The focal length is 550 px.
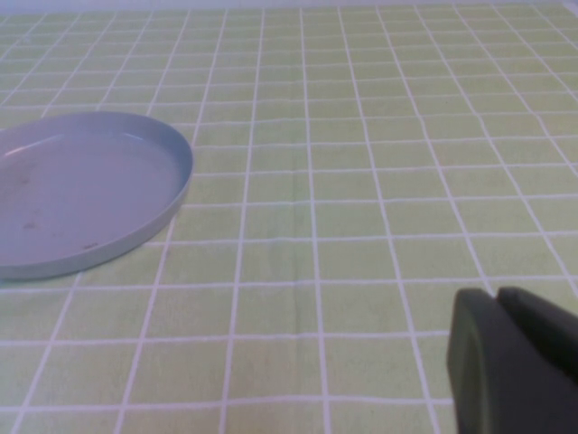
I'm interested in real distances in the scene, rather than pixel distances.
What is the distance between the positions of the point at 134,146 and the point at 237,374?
26.4cm

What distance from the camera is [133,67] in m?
0.62

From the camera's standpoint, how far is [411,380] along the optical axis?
0.29 meters

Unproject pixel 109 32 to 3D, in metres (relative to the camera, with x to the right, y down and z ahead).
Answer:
(-0.228, -0.252, 0.709)

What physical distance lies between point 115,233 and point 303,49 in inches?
14.41

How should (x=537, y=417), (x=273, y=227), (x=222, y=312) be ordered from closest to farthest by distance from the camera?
(x=537, y=417) < (x=222, y=312) < (x=273, y=227)

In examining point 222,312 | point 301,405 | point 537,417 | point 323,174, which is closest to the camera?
point 537,417

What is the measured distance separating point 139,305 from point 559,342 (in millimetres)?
284

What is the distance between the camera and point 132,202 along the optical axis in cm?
42.0

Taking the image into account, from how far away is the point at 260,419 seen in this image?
0.908 ft

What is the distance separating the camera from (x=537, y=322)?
98 mm

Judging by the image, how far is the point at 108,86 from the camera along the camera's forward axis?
58.4cm

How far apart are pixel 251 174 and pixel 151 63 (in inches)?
10.33

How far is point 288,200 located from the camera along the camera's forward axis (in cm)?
41.9

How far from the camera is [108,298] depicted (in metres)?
0.34

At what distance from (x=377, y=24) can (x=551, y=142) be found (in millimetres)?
317

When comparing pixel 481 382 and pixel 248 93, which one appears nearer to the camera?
pixel 481 382

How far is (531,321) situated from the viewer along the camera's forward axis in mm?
99

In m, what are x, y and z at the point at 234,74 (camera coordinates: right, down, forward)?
(-0.058, -0.168, 0.599)

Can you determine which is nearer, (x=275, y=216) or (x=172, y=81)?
(x=275, y=216)

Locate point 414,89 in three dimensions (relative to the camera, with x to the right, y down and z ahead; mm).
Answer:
(130, -142, 560)

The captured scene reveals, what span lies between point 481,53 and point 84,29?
49.7 cm
